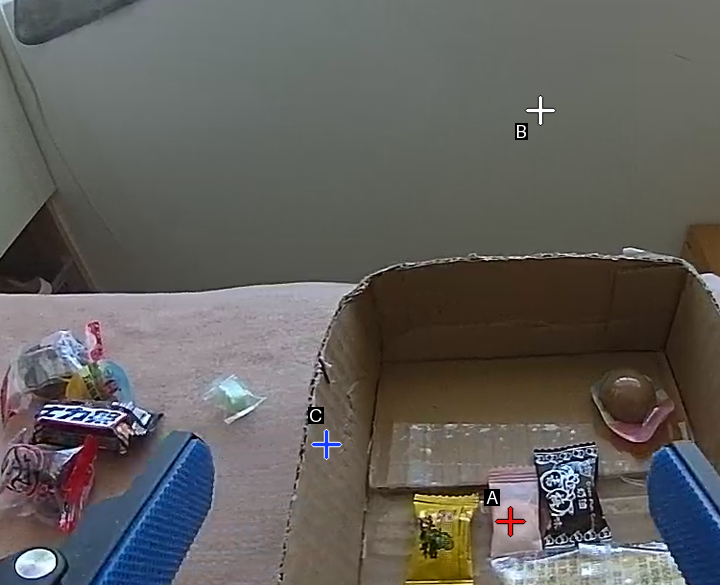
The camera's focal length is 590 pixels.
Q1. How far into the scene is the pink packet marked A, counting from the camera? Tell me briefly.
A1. Maybe 23.1 cm.

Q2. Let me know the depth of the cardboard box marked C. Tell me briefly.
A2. 23.1 cm from the camera.

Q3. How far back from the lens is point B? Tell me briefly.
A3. 67.0 cm or so.

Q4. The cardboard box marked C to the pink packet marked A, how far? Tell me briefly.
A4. Somewhere around 8.4 cm.

